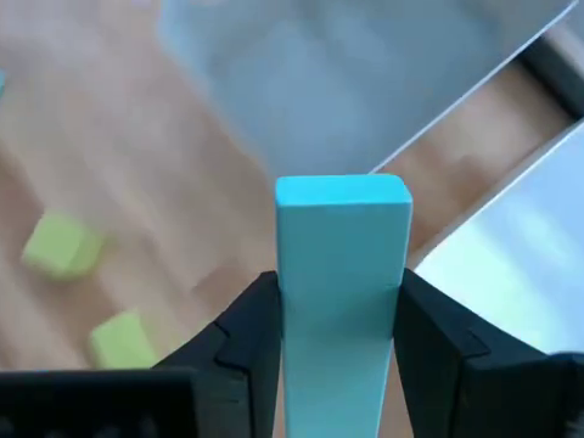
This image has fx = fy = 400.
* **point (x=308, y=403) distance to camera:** 11.0 centimetres
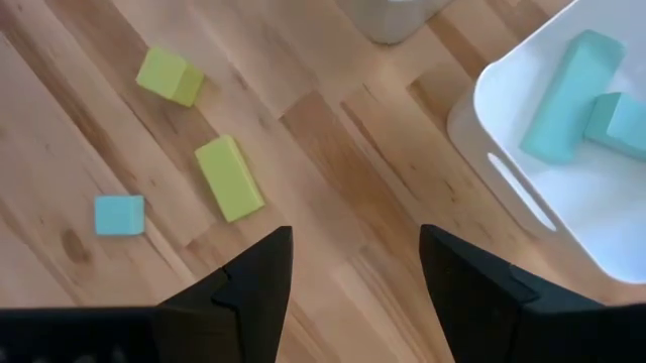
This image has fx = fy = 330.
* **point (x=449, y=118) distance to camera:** 24.6 centimetres
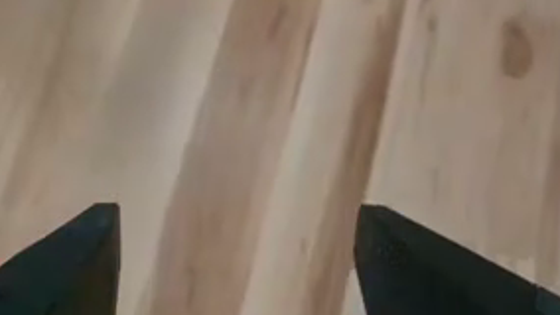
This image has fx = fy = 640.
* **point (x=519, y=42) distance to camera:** 36.2 centimetres
